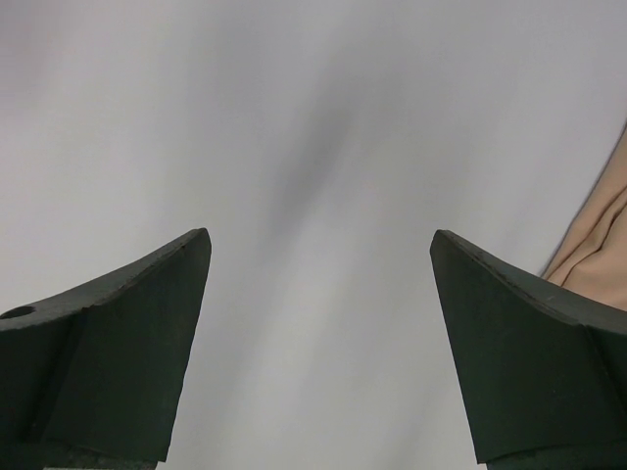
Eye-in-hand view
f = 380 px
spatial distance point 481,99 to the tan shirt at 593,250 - 15.6 cm
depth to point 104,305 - 7.7 cm
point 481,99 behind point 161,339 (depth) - 20.8 cm
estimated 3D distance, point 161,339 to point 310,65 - 26.0 cm
